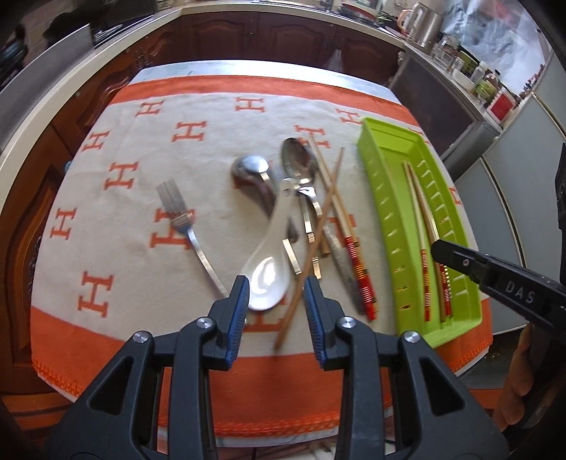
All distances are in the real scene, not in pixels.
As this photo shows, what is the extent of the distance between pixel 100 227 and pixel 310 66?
3.595ft

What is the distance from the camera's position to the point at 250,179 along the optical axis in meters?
0.224

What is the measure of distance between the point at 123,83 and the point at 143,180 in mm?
470

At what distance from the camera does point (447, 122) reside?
0.573 m

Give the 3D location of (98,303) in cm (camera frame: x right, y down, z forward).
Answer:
(-18.0, 8.1, 15.3)

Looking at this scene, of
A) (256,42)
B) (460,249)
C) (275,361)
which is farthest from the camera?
(256,42)

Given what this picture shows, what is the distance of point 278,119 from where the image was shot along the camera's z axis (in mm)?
302

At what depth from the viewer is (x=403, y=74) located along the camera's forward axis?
2.507 feet

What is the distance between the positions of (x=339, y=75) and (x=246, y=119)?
0.324 meters

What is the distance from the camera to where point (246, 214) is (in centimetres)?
22.2

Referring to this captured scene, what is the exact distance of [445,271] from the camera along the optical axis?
21.9 centimetres

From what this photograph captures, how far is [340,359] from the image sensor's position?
0.064 m

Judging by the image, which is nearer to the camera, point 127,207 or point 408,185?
point 127,207

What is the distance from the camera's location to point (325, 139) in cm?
29.6

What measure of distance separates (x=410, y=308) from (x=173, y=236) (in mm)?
241

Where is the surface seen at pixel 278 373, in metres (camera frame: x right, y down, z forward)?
(0.001, 0.131, 0.156)

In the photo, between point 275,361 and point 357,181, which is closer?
point 275,361
